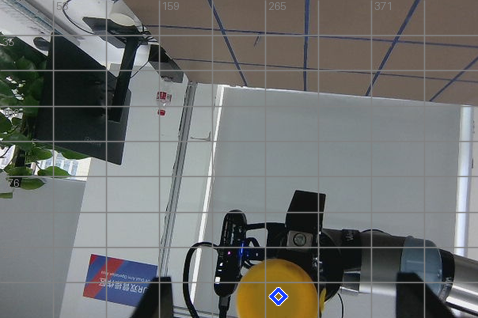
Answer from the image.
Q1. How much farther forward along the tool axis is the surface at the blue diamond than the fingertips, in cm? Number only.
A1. 10.1

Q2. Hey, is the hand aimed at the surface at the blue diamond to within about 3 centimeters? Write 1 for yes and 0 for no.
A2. 0

